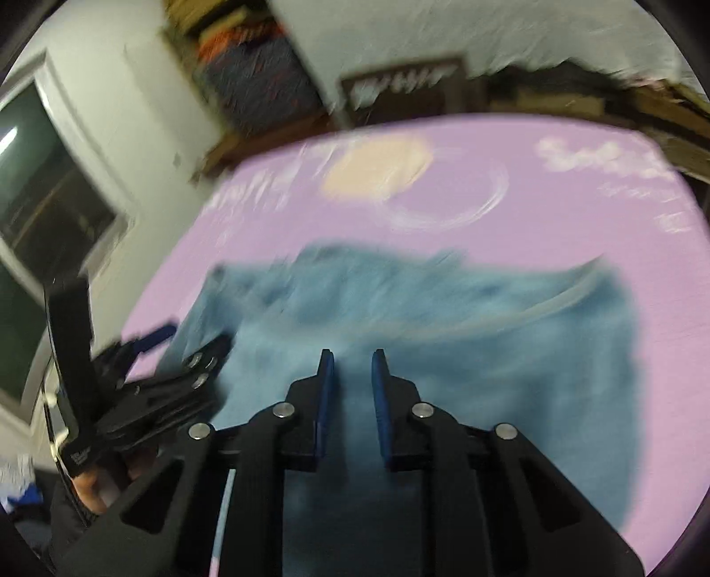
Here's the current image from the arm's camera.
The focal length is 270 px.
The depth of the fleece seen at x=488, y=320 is 13 cm.
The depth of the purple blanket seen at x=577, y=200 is 19 cm.
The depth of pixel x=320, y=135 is 97 cm.
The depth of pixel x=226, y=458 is 6 cm.
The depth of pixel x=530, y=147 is 26 cm.
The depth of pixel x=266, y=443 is 6 cm.
